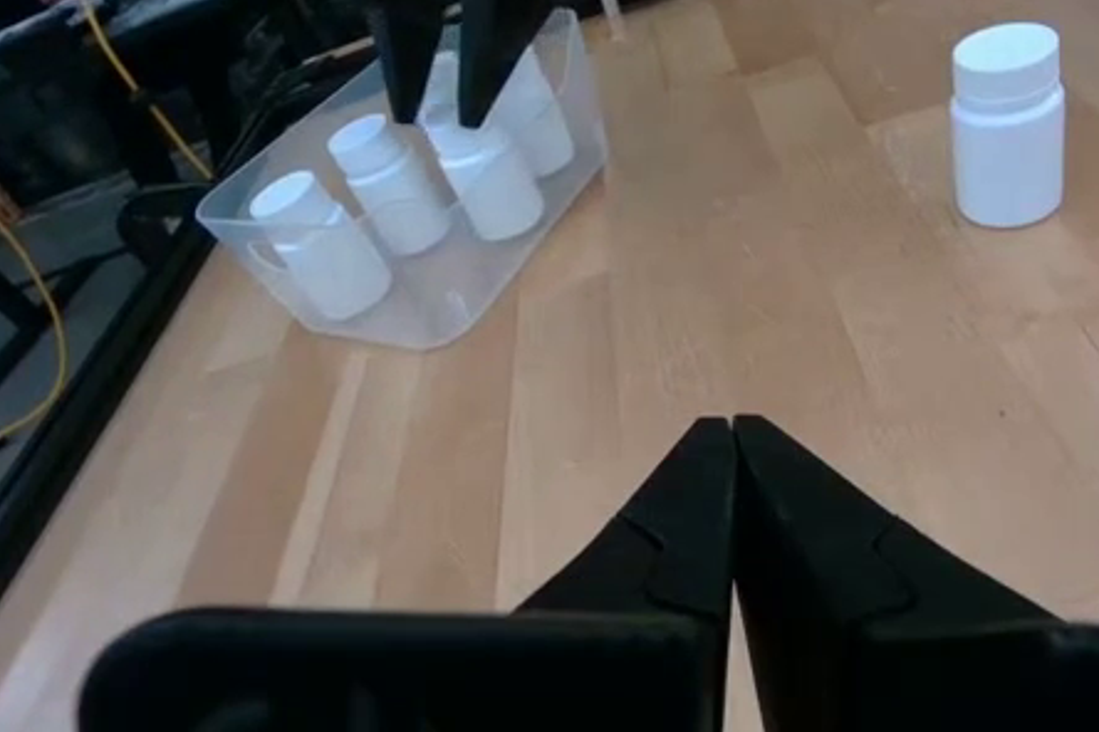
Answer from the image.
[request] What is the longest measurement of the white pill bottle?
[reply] ~0.076 m
